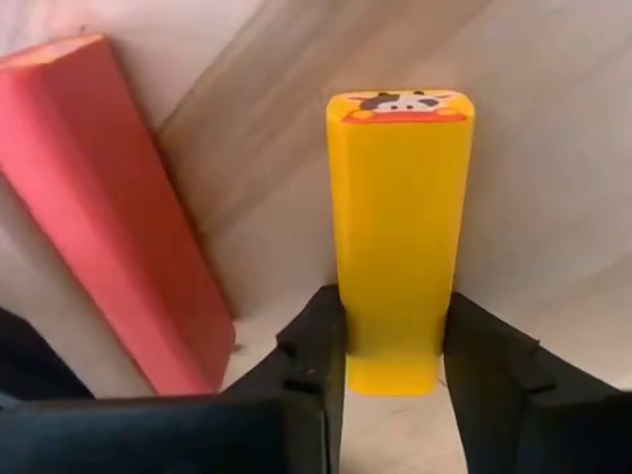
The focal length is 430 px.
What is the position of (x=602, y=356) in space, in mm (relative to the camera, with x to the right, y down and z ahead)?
(91, 38, 126)

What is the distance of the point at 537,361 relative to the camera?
6.7 centimetres

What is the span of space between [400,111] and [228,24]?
0.034 metres

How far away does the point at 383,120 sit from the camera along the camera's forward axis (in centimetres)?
7.1

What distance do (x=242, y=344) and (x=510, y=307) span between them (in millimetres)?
79

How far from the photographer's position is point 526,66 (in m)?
0.077

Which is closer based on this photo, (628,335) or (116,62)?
(116,62)

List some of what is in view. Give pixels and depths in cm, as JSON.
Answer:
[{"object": "yellow block", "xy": [399, 225], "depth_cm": 8.2}, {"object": "red block", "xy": [102, 210], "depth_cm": 7.8}]

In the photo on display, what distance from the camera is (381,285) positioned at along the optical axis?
0.297 ft

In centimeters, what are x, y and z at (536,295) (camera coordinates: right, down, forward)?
(6.1, 1.6, 11.2)

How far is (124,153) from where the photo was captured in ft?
0.270

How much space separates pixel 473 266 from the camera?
0.107m

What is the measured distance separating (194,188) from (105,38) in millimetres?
33

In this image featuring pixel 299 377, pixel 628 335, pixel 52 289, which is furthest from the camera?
pixel 628 335

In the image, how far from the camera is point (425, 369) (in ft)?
0.339

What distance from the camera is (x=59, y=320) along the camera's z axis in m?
0.092

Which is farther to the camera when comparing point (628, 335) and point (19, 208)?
point (628, 335)
